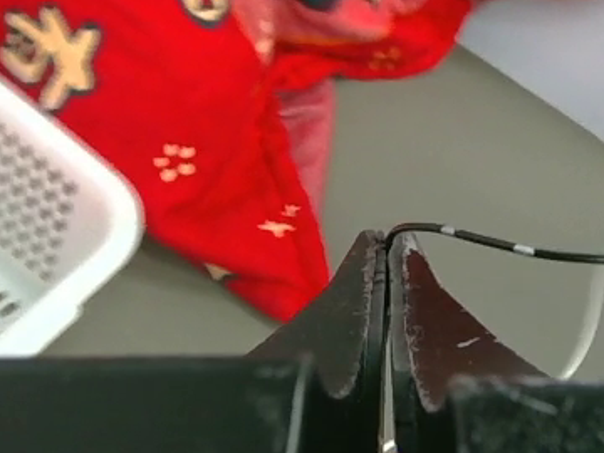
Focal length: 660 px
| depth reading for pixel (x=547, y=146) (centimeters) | 60.1 |
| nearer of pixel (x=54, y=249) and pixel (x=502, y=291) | pixel (x=54, y=249) |
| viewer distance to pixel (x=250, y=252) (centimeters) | 41.8 |
